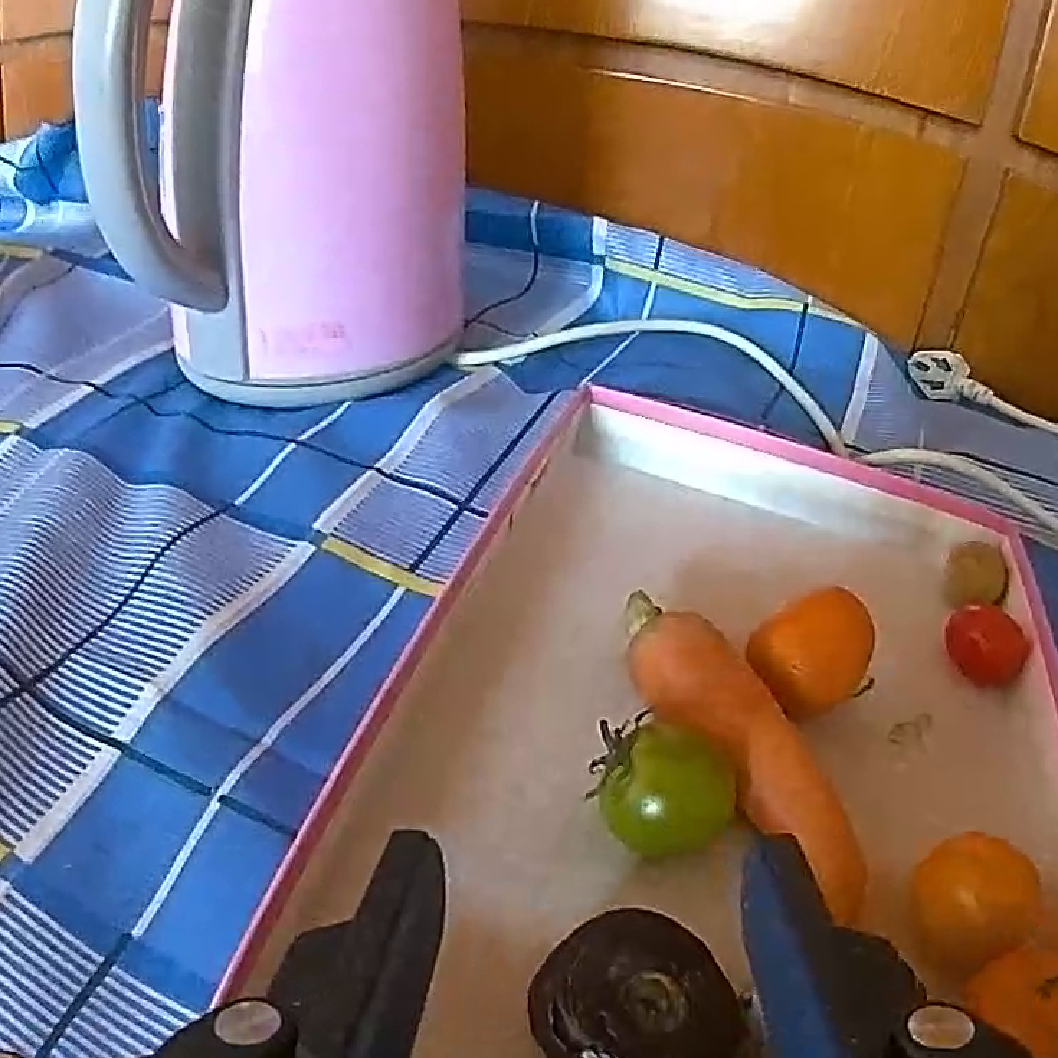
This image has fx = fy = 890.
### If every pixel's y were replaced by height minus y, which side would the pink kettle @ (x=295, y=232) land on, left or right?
left

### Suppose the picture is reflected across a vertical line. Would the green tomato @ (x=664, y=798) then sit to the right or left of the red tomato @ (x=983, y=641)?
right

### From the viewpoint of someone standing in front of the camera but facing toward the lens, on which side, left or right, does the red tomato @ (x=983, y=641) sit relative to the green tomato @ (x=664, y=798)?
left

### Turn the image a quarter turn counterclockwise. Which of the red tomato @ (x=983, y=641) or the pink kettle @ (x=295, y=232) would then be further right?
the red tomato

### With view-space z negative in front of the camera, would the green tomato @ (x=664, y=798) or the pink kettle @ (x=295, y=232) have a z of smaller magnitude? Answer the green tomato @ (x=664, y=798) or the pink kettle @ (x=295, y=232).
the green tomato

